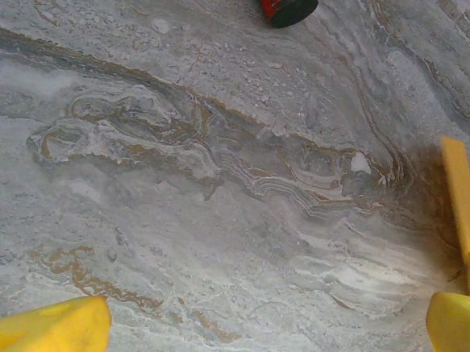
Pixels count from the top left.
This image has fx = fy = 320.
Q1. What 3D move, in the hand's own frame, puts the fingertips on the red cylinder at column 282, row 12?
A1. Right: 0.011 meters, then up: 0.091 meters, then forward: 0.184 meters.

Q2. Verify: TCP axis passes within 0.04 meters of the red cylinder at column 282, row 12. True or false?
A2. False.

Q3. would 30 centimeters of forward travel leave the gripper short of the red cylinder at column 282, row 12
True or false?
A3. False.

